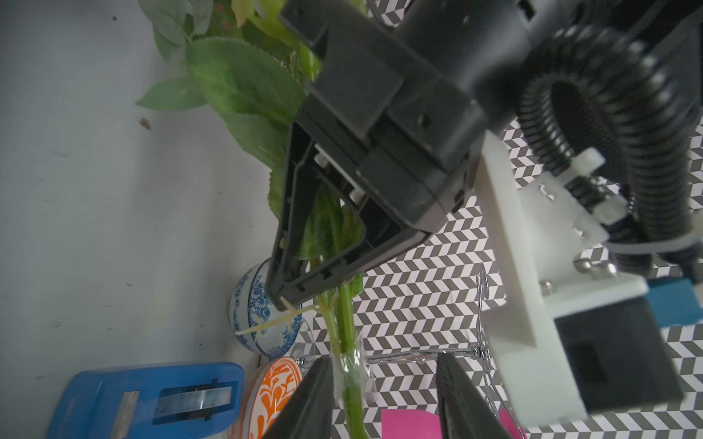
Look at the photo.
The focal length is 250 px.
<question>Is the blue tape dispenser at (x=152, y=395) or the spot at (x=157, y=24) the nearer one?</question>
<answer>The spot at (x=157, y=24).</answer>
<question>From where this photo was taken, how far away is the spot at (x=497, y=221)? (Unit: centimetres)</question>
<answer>~8 cm.</answer>
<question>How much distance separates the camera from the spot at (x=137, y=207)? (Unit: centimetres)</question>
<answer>~22 cm.</answer>
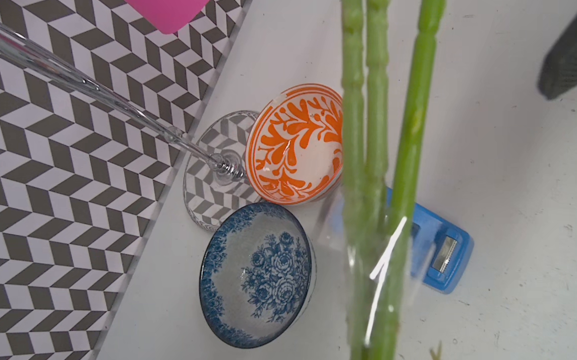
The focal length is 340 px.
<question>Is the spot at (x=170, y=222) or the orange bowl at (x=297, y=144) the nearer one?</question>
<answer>The orange bowl at (x=297, y=144).</answer>
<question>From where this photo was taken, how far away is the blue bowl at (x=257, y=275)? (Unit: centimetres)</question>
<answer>~35 cm.</answer>
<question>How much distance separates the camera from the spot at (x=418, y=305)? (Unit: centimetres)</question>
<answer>~27 cm.</answer>
